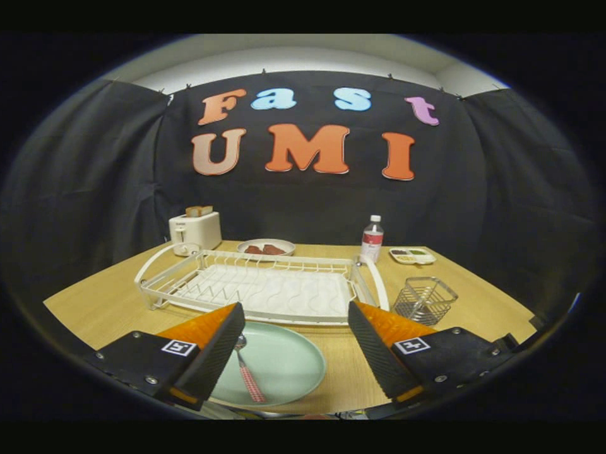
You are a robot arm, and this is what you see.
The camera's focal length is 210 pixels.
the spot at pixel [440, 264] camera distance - 63.2cm
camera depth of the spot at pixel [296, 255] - 72.7cm
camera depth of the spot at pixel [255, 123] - 81.8cm
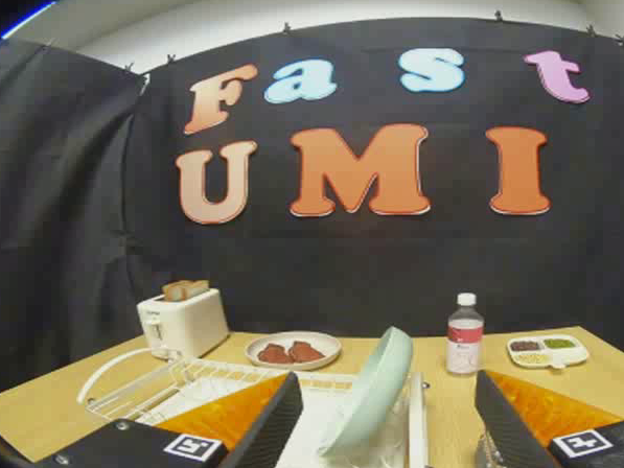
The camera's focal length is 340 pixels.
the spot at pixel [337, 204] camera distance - 84.4cm
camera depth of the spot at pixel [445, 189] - 76.0cm
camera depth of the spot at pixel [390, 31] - 80.4cm
